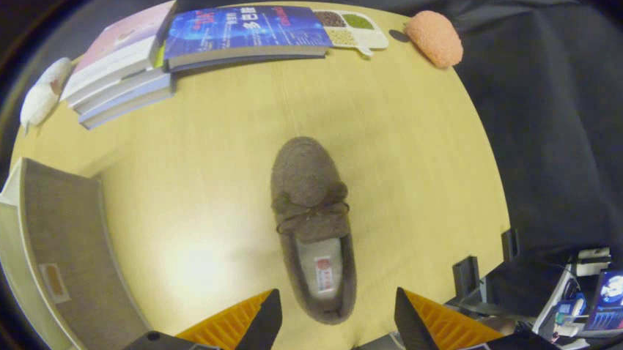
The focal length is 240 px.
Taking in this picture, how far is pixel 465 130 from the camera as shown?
43.8 centimetres

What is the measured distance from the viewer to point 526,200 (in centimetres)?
77.1

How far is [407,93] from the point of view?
41.9 centimetres

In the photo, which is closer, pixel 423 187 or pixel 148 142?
pixel 148 142

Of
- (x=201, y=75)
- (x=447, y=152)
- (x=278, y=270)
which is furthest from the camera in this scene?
(x=447, y=152)

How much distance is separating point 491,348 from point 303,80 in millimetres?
413

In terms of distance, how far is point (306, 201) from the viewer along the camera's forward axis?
231 mm

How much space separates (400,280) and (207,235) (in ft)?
0.919

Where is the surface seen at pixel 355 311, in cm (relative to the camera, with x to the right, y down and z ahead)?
(5.4, 21.3, 27.4)

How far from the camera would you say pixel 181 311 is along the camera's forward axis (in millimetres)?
224

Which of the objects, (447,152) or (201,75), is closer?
(201,75)

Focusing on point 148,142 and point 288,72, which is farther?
point 288,72

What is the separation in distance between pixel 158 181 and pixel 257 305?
244 millimetres

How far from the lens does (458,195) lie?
0.381 m

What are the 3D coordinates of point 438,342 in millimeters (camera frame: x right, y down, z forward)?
(50, 78, 65)

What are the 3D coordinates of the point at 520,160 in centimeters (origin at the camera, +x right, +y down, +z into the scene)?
(89.1, -11.4, 75.8)

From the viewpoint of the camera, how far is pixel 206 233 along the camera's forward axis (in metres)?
0.267

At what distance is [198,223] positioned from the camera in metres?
0.269

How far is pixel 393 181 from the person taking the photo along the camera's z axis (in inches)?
13.88

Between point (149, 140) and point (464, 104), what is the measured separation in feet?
2.044

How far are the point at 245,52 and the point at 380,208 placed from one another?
338 mm

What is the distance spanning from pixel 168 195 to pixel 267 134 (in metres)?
0.160

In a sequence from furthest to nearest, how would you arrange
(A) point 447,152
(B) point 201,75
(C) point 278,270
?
(A) point 447,152, (B) point 201,75, (C) point 278,270
